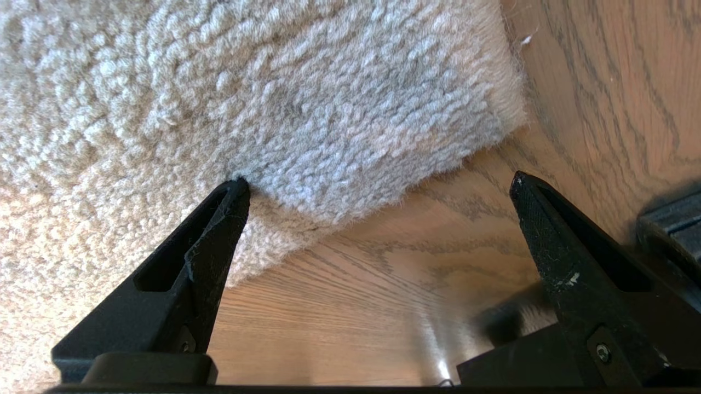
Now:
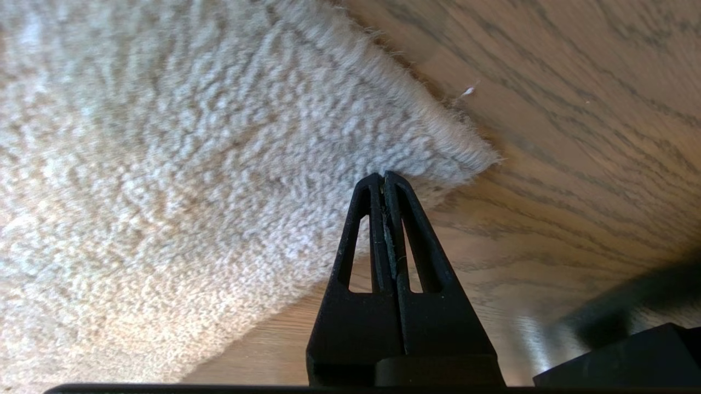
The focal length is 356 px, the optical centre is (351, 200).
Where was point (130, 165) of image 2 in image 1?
[116, 36]
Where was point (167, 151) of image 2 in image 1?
[183, 23]
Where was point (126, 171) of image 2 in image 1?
[105, 44]
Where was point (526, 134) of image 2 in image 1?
[549, 104]
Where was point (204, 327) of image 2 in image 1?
hidden
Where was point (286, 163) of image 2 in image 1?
[323, 85]
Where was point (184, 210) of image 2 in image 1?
[169, 126]
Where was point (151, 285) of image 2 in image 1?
[80, 236]
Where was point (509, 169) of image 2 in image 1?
[518, 142]
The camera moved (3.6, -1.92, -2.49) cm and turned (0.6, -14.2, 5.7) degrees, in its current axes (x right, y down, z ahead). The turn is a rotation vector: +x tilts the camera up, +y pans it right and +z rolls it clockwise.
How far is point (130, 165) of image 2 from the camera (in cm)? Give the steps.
Match in image 1: (116, 36)
Lens distortion: small
Without the rotation = (116, 36) rotated by (-0.6, 14.2, -5.7) degrees = (215, 77)
Disparity in y = 77 - 165 = -88 px
Pixels from centre = 77 - 200 = -123 px
Depth = (focal length × move down - pixels from centre × move ahead) / disparity = (356 × (-1.92) - (-123) × (-2.49)) / (-88) = (-683.52 - 306.27) / (-88) = -989.79 / (-88) = 11.2 cm
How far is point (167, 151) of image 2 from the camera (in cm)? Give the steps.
Match in image 1: (183, 23)
Lens distortion: small
Without the rotation = (183, 23) rotated by (-0.6, 14.2, -5.7) degrees = (267, 54)
Disparity in x = 267 - 167 = 100 px
Pixels from centre = 267 - 351 = -84 px
Depth = (focal length × move right - pixels from centre × move ahead) / disparity = (356 × 3.6 - (-84) × (-2.49)) / 100 = (1281.6 - 209.16) / 100 = 1072.44 / 100 = 10.7 cm
